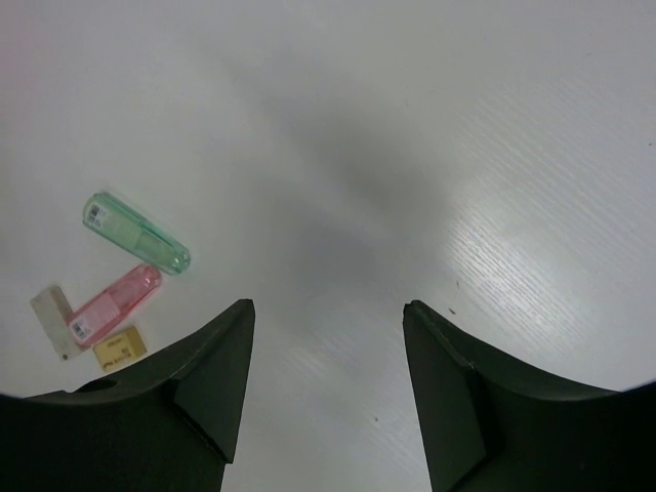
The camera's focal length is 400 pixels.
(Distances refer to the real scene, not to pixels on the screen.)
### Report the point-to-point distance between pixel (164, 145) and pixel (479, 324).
About 9.6 inches.

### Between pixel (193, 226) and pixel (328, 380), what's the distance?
roughly 5.6 inches

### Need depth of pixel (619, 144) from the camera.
Looks like 8.9 inches.

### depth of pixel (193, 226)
Roughly 11.1 inches.

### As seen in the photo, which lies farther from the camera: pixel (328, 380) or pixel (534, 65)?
The more distant is pixel (328, 380).

